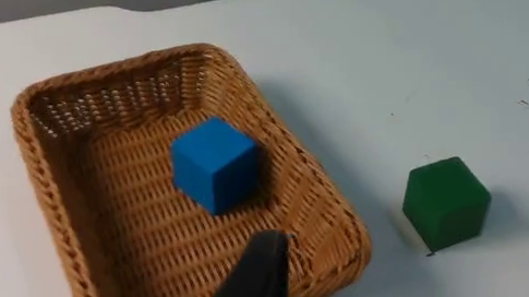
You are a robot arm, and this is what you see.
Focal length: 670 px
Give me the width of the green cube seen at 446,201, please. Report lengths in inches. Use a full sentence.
The width across the green cube seen at 446,201 works out to 2.9 in.

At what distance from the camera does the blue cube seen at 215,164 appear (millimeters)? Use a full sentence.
The blue cube seen at 215,164 has a depth from the camera of 529 mm.

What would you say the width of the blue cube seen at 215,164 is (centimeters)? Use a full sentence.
A gripper closing on the blue cube seen at 215,164 needs an opening of about 8.0 cm.

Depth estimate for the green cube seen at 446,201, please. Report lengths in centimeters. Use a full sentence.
The depth of the green cube seen at 446,201 is 53.4 cm.

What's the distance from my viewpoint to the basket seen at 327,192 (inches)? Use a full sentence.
Seen from the camera, the basket seen at 327,192 lies at a depth of 20.1 in.

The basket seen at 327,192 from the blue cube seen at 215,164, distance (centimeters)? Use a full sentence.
The distance of the basket seen at 327,192 from the blue cube seen at 215,164 is about 9.3 cm.

